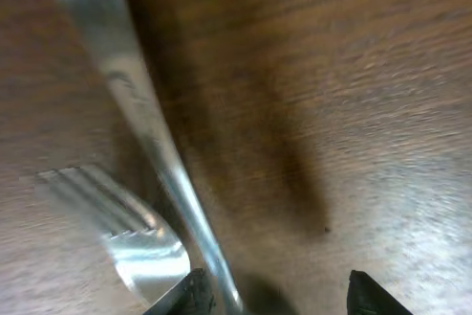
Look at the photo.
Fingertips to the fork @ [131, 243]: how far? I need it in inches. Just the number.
2.1
